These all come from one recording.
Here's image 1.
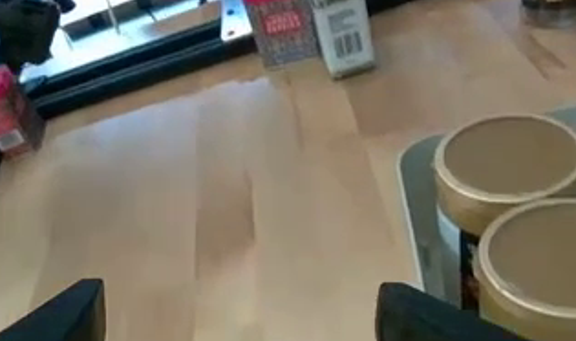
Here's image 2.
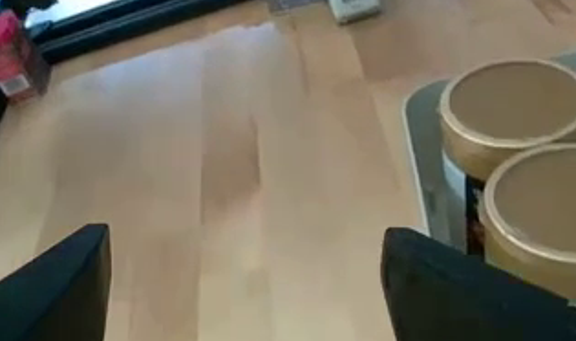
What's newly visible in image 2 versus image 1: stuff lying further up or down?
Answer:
down
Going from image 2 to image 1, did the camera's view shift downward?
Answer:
no
